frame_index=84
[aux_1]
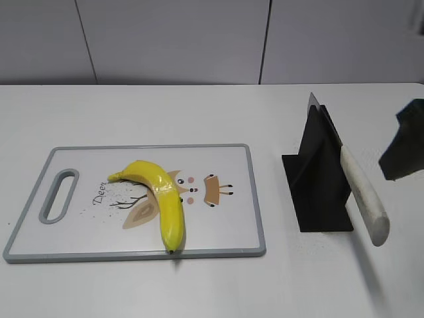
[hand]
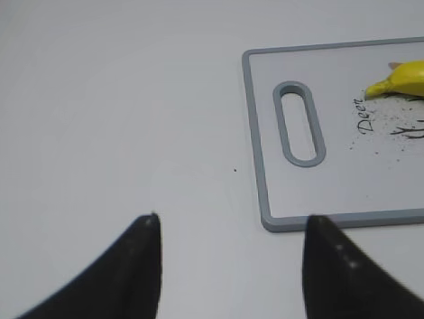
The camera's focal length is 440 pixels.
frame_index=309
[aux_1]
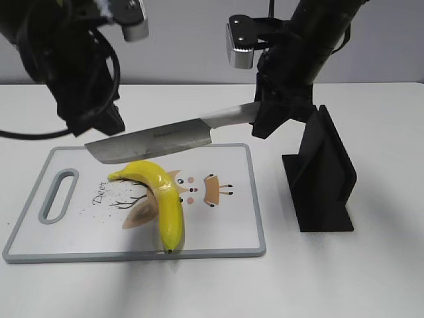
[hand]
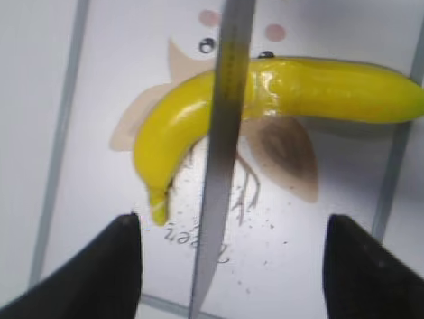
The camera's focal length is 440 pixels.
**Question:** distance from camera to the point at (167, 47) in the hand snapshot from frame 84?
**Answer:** 53.1 centimetres

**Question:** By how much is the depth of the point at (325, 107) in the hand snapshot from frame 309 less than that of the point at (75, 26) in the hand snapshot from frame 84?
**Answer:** 31.8 centimetres

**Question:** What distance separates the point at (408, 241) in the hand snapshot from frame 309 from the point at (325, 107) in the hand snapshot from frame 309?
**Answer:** 10.7 centimetres

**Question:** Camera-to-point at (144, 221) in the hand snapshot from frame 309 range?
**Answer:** 31.6 centimetres

